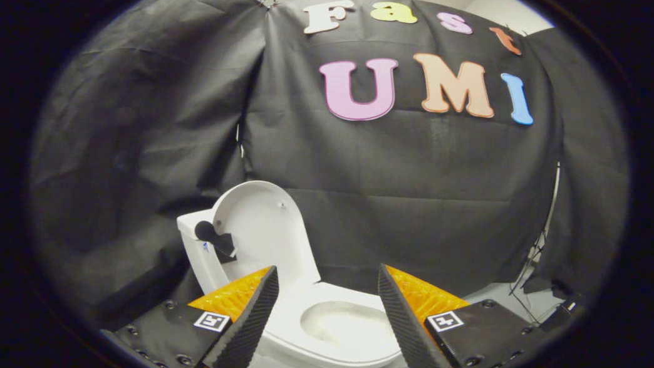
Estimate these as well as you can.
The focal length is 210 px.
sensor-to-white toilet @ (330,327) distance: 47.2 centimetres
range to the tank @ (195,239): 36.4 centimetres
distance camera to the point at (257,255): 51.4 centimetres
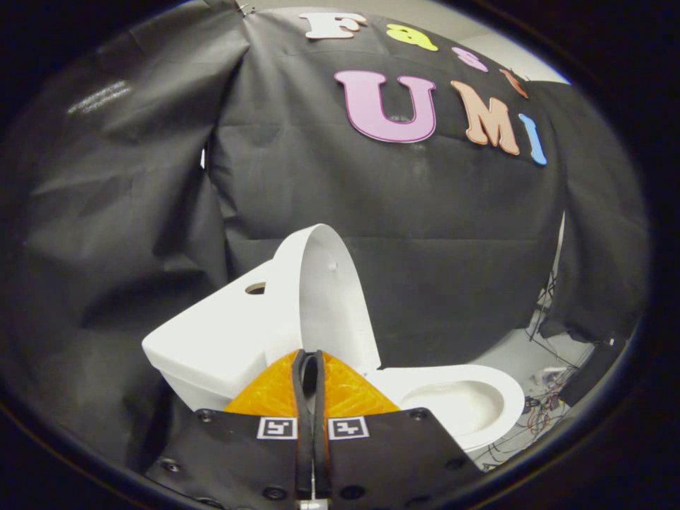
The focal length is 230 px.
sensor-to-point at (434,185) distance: 62.0 centimetres
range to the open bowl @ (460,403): 37.9 centimetres
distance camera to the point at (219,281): 45.7 centimetres
